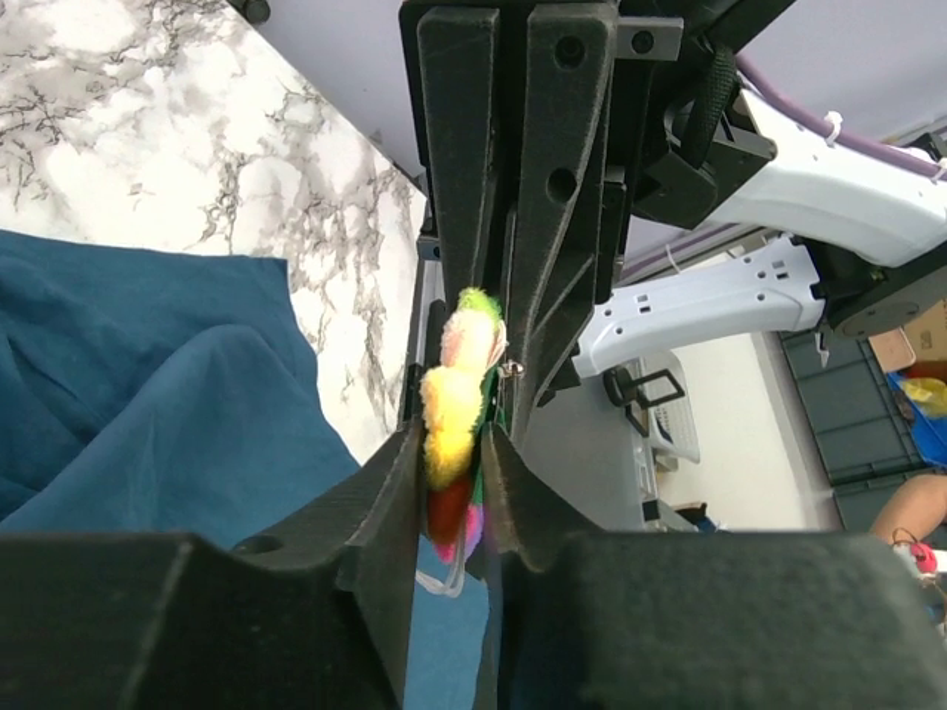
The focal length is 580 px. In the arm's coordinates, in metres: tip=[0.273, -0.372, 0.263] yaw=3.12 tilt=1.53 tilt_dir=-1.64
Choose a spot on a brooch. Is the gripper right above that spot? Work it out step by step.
Brooch: pixel (452, 408)
Where the gripper would land: (452, 435)
Error right in the picture ≈ -0.017 m
Error up in the picture ≈ -0.005 m (measured in the arm's xy plane; from this camera angle, the point appears above the landing spot)
Picture right, in the arm's axes = (cos(yaw), sin(yaw)) = (cos(3.12), sin(3.12)) = (-1.000, 0.022)
Picture up, in the arm's axes = (-sin(yaw), cos(yaw)) = (-0.022, -1.000)
Move = error right * picture right + error up * picture up = -0.017 * (-1.000, 0.022) + (-0.005) * (-0.022, -1.000) = (0.017, 0.005) m
Target = tip + move = (0.273, -0.372) + (0.017, 0.005) = (0.290, -0.367) m
Length of the move = sqrt(0.017^2 + 0.005^2) = 0.018 m
Lined up (within 0.02 m)? 0.018 < 0.02, so yes
